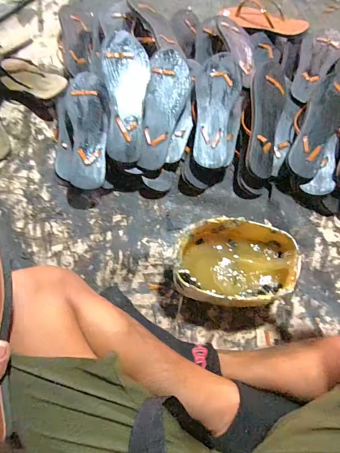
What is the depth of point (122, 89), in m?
0.57
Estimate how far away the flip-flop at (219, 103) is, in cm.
61.9
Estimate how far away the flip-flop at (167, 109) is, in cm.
61.8
